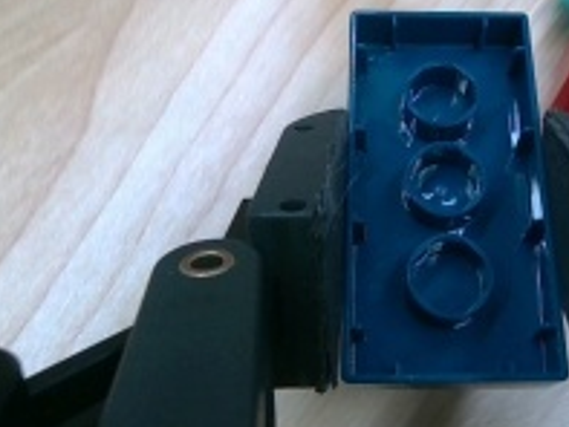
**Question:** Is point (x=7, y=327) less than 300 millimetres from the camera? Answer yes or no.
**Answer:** Yes

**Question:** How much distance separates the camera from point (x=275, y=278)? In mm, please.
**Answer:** Depth: 82 millimetres.

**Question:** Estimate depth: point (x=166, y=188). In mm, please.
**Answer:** The depth is 134 millimetres.

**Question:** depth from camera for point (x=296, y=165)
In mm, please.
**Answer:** I'd say 92 millimetres.

